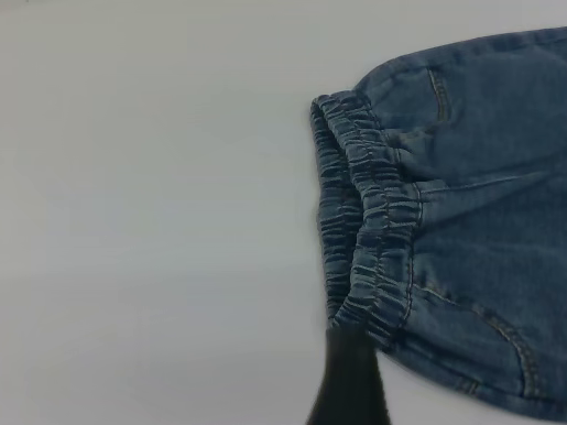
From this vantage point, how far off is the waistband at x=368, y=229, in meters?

The depth is 0.497 m.

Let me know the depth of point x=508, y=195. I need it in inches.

Close to 20.5 in.

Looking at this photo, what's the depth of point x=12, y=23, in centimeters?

Point x=12, y=23 sits about 64.4 cm away.

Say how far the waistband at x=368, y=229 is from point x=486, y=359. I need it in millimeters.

They're about 121 mm apart.

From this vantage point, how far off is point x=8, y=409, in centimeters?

It's 42.4 cm away.

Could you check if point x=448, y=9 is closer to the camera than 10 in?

no

